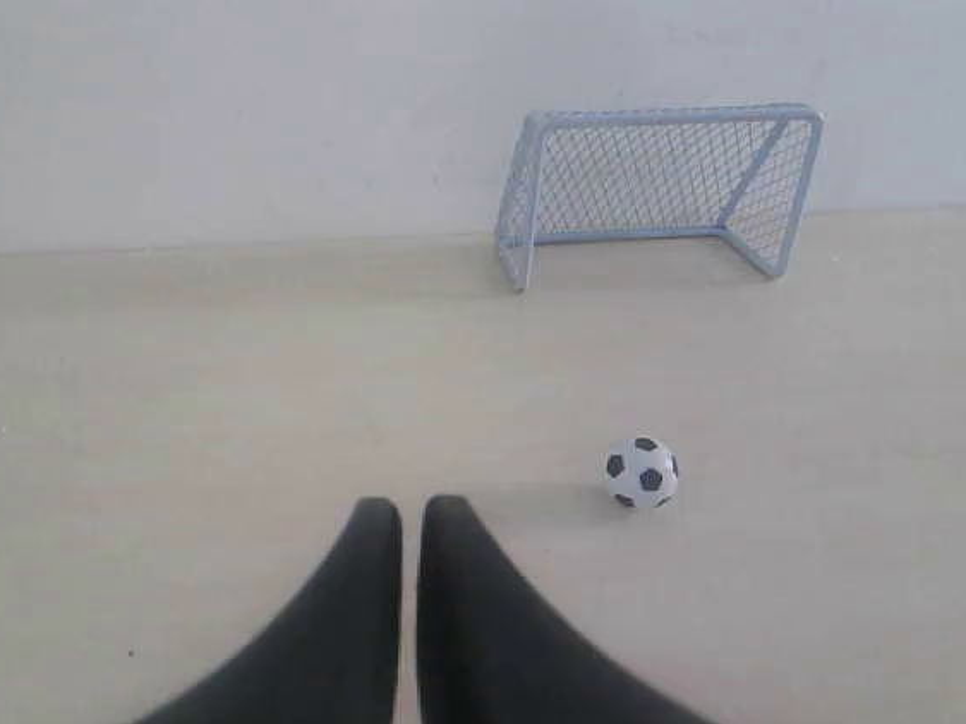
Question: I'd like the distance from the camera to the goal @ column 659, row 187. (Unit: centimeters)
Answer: 68.8

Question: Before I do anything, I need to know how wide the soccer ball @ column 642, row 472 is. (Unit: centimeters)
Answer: 3.3

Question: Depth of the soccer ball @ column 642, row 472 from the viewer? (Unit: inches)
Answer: 15.2

